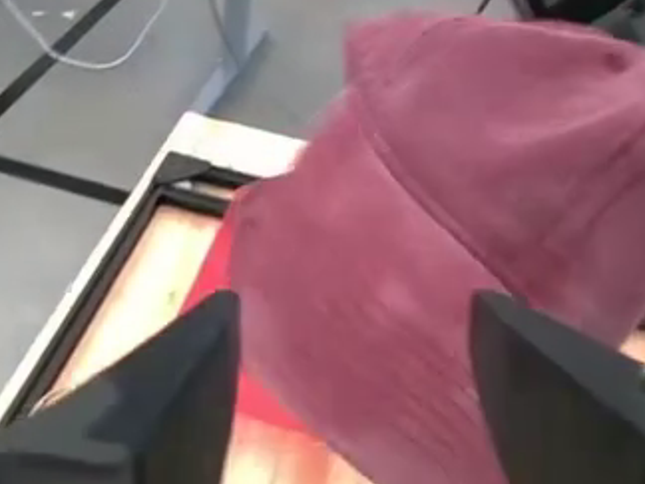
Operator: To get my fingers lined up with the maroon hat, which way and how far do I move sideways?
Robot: Approximately 1.5 cm right.
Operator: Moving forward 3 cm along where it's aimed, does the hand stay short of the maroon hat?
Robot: yes
